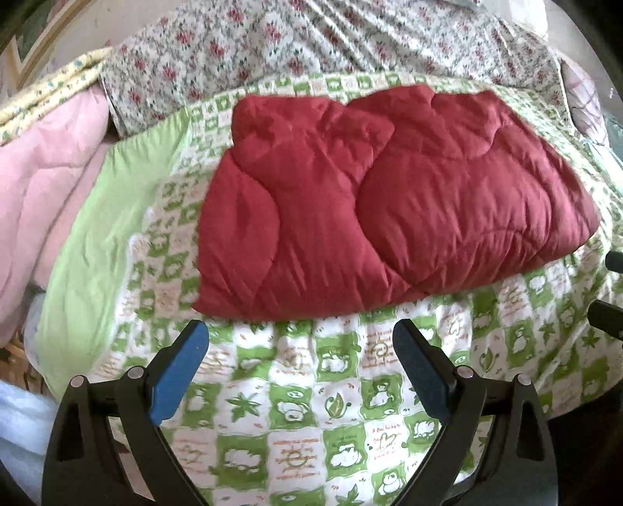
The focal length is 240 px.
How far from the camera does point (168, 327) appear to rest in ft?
0.758

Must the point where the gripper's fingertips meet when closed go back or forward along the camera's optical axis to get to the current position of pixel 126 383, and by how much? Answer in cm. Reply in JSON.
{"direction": "back", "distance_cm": 7.4}

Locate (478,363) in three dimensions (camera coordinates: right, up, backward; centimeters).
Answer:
(17.4, -10.6, -16.7)

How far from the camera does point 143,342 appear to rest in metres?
0.229

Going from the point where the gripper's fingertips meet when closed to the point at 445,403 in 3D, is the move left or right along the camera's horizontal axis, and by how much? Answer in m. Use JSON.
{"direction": "right", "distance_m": 0.047}

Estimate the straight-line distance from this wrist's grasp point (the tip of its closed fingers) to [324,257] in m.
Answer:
0.051

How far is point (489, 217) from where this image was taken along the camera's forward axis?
14.0 cm

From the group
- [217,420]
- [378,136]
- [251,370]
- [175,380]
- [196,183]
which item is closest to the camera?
[175,380]

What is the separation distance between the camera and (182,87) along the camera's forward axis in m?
0.473

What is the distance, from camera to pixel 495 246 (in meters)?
0.143

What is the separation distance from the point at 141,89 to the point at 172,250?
549 millimetres

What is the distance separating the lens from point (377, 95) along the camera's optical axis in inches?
10.39

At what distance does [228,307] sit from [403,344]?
13.9cm

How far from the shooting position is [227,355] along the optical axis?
207 mm

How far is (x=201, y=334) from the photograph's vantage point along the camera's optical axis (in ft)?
0.328

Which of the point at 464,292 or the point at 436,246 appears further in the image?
the point at 464,292

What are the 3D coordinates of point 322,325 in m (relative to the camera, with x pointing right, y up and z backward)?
(0.021, -0.066, -0.216)

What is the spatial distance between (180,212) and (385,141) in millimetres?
311

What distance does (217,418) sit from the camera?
14.7 cm

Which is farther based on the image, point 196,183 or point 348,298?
point 196,183

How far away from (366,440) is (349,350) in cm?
8.5

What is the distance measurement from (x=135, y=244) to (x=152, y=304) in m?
0.120

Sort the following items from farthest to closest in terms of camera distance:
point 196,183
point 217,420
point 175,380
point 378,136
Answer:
1. point 196,183
2. point 378,136
3. point 217,420
4. point 175,380

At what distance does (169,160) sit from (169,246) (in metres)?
0.310

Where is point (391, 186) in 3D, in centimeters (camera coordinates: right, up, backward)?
(7.2, 5.3, -17.2)

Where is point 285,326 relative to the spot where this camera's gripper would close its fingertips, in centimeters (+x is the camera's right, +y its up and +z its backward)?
(-1.3, -3.3, -8.9)

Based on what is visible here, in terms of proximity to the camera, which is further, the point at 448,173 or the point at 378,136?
the point at 378,136
